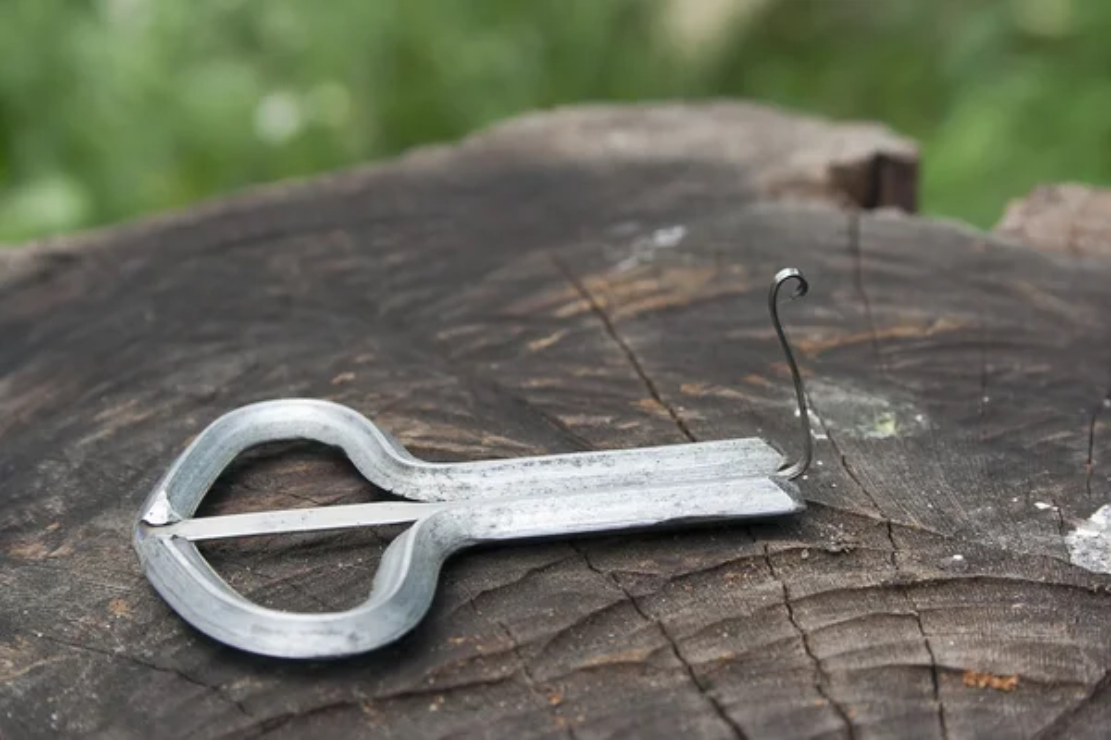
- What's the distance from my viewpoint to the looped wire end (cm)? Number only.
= 25.4
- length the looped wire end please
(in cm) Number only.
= 2.7
